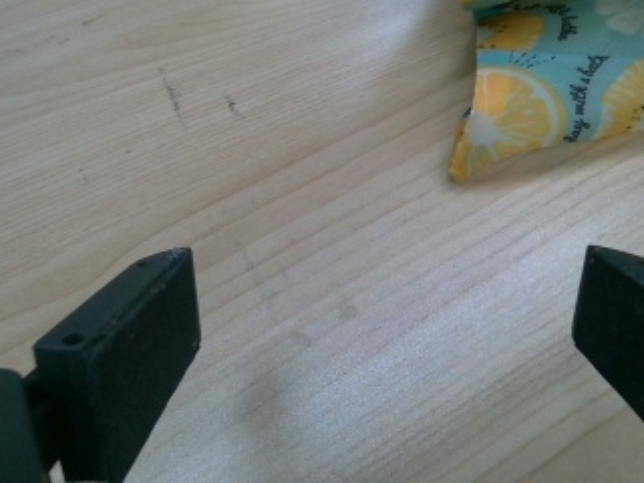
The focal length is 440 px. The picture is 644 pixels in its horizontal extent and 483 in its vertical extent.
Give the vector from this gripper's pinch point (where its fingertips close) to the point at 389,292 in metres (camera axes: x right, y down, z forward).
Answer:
(0.008, 0.009, 0.026)

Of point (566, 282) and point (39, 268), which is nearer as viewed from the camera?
point (566, 282)

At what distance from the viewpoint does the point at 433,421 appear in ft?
0.394

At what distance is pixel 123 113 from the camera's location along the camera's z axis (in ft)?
0.619

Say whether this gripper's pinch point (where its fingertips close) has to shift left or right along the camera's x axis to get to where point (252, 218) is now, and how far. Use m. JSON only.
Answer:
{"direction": "left", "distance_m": 0.039}

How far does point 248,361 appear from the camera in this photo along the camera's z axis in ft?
0.438

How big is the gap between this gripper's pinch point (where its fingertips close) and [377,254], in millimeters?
33

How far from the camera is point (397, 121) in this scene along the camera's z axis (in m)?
0.171

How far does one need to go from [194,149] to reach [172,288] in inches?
4.12

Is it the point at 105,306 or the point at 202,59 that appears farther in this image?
the point at 202,59

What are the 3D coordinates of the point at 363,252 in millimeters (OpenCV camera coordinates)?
(14, 4, 146)

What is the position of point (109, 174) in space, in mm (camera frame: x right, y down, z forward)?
(-83, -26, 174)

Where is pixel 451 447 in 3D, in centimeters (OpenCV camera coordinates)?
(3.5, 5.6, 11.7)

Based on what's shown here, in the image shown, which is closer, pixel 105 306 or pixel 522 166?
pixel 105 306

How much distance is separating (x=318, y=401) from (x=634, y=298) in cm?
8.4

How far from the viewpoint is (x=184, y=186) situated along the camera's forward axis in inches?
6.58

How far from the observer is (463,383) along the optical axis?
12.4 cm

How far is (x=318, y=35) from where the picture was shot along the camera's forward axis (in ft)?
0.654

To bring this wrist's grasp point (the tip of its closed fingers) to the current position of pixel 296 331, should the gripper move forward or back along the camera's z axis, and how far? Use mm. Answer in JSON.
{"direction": "forward", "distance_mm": 23}

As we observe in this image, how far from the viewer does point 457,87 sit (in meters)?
0.176

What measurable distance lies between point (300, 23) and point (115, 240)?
0.423 ft

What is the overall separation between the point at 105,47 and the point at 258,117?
0.094 metres

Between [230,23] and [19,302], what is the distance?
0.493ft

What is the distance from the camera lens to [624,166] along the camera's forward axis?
0.152m

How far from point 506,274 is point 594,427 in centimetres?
4.8

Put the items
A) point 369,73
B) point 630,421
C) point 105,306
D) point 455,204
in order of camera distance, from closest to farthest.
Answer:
1. point 105,306
2. point 630,421
3. point 455,204
4. point 369,73

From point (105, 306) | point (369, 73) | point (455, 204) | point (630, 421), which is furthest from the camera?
point (369, 73)
